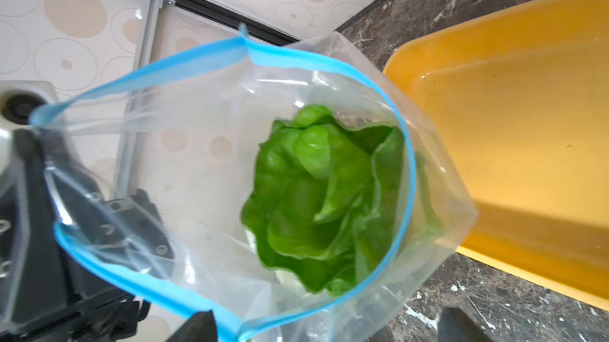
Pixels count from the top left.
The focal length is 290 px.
1. If the camera had to face away from the yellow tray @ (577, 94), which way would it rotate, right or left?
(A) left (B) right
A
2. A hand reaching in from which edge of the photo is less likely to knock the yellow tray @ (577, 94), left or right?
(A) right (B) left
B
